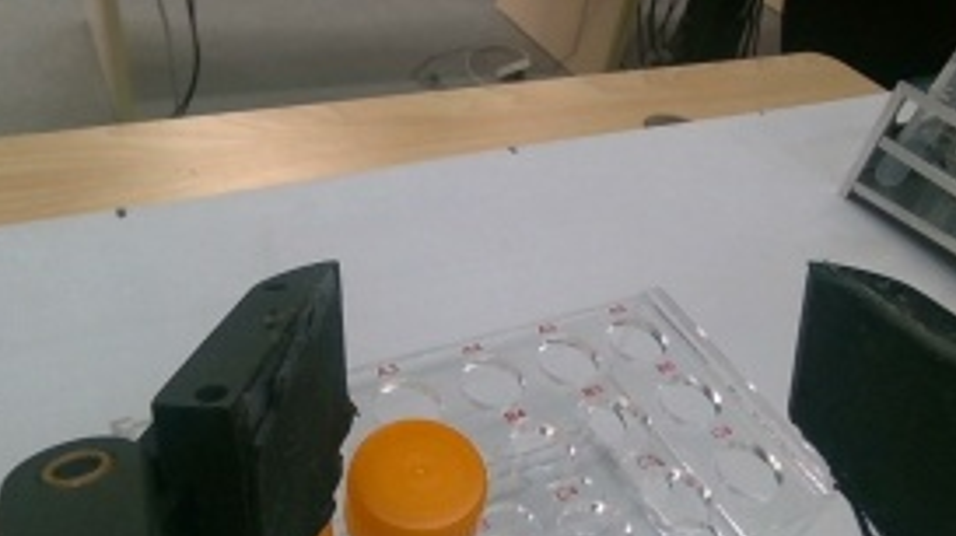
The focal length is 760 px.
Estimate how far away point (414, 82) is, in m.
1.941
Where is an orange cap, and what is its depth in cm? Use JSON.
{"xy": [418, 478], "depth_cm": 11.1}
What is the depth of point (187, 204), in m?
0.335
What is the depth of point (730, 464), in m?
0.192
